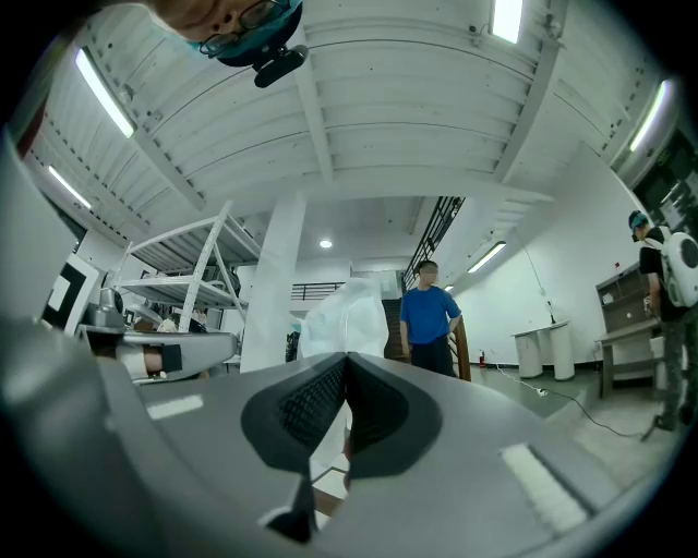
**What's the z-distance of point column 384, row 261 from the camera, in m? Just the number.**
7.40

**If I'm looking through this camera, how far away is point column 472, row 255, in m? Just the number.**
3.15

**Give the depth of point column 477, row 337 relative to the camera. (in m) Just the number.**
3.39

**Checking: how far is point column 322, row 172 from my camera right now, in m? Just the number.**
1.49

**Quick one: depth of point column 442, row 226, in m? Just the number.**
3.33

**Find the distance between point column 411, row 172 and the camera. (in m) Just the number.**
1.56

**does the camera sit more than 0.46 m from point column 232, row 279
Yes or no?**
yes

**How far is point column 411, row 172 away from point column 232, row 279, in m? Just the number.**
1.96

